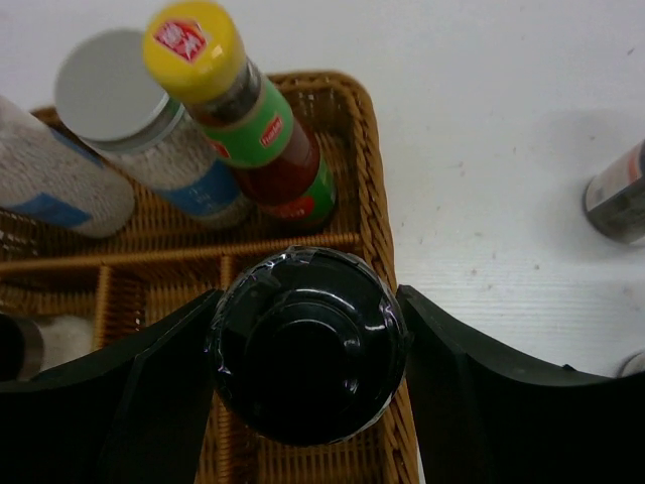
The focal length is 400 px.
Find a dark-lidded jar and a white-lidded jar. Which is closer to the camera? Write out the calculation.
Dark-lidded jar: at (309, 338), depth ≈ 9.8 cm
White-lidded jar: at (111, 103), depth ≈ 17.5 cm
Compare the depths: 9.8 < 17.5
Answer: dark-lidded jar
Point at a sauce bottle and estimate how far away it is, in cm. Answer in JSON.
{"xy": [194, 49], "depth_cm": 12.7}
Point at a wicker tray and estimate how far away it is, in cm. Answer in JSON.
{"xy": [126, 279], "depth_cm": 27.9}
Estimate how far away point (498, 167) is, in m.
0.313
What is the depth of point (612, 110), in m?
0.316
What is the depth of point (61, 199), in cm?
25.5
